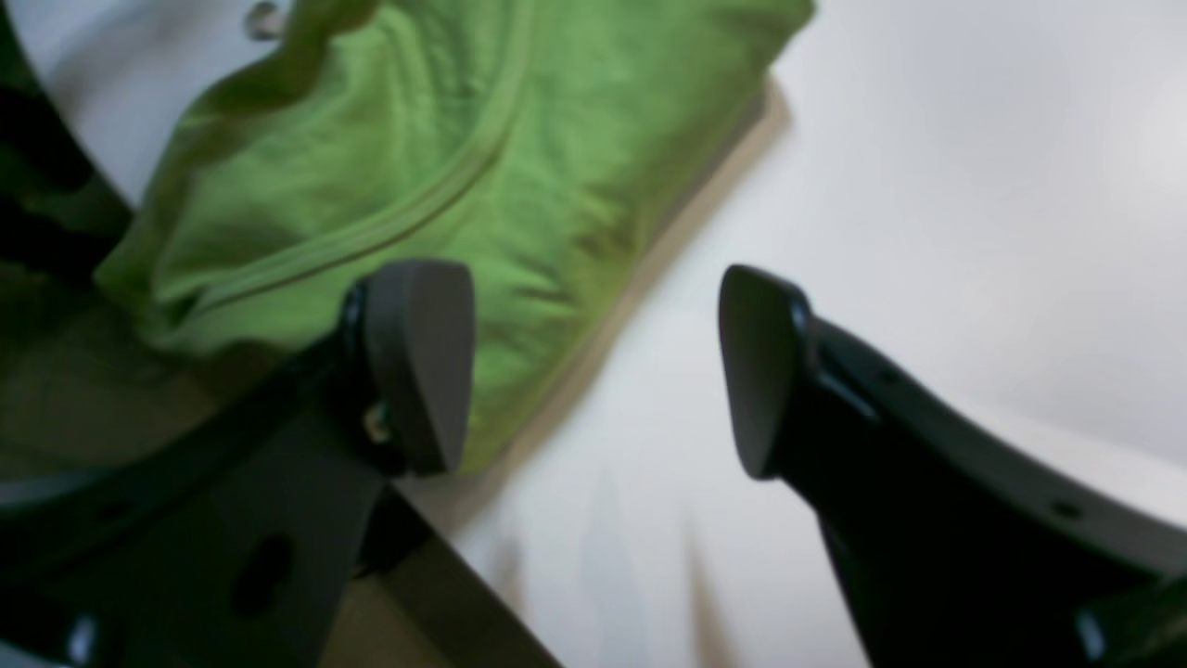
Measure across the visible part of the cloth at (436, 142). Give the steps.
Actual size ~ 15.3 cm
Edge pixels: (284, 37), (629, 275)
Size in the image = sqrt((629 - 284)**2 + (275 - 37)**2) = 419 px
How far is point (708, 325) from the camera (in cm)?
20.0
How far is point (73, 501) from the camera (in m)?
0.051
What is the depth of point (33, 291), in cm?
93.6
